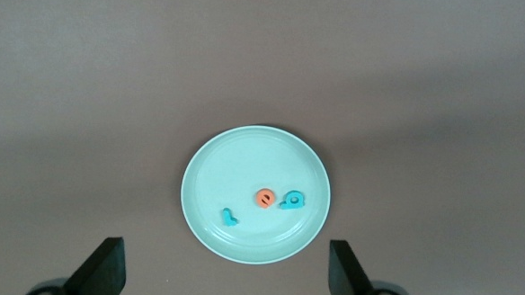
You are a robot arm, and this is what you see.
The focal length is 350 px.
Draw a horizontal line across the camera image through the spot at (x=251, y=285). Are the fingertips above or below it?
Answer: above
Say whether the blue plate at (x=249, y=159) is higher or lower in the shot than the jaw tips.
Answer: higher
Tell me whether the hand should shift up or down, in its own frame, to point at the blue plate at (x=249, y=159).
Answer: down
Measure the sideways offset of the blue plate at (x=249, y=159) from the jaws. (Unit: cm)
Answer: 0.9 cm right
